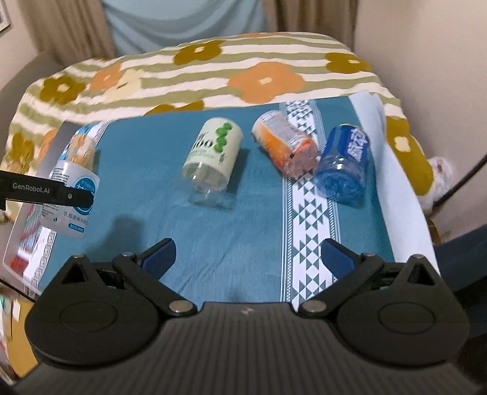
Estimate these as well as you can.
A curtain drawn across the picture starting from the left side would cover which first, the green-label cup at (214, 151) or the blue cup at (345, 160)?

the green-label cup

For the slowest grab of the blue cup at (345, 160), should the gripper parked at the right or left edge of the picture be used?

left

